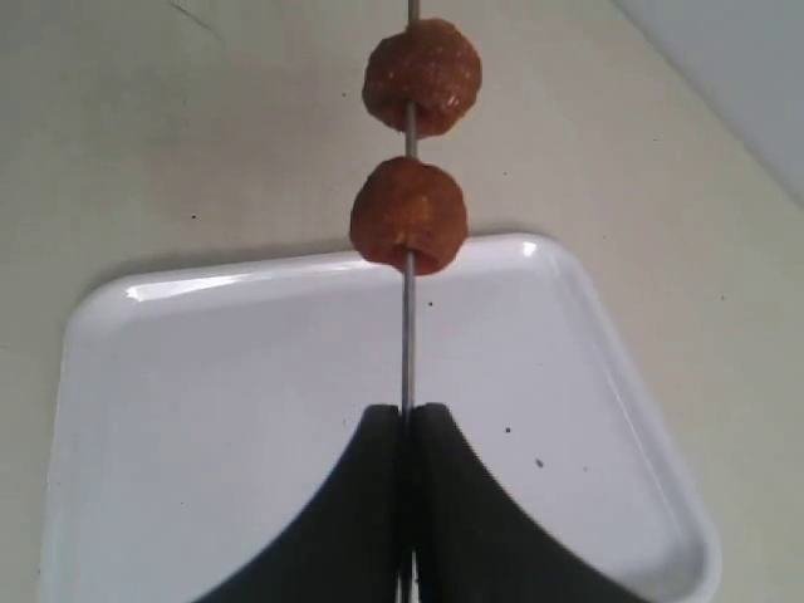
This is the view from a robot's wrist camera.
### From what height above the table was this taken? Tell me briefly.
It's 26 centimetres up.

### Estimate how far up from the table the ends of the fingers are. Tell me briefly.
The tips are 15 centimetres up.

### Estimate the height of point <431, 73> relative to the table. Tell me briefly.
Its height is 19 centimetres.

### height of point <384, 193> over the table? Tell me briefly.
It's 18 centimetres up.

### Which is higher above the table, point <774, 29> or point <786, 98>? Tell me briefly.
Point <774, 29> is higher.

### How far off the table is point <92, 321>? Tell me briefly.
It's 0 centimetres up.

